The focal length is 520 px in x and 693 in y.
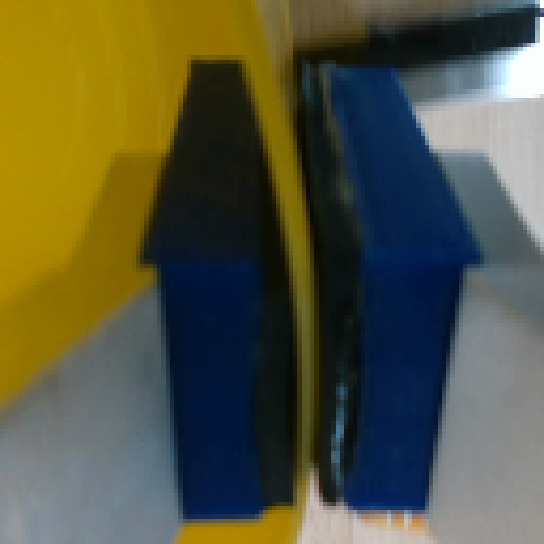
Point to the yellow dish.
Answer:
(87,193)

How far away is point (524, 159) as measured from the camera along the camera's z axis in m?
0.32

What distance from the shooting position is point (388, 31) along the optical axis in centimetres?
30.9

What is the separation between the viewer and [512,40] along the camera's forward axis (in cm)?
30.2

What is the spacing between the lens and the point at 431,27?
1.005ft

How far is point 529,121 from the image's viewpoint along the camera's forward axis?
315 mm

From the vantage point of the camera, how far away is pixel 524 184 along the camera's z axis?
1.074ft
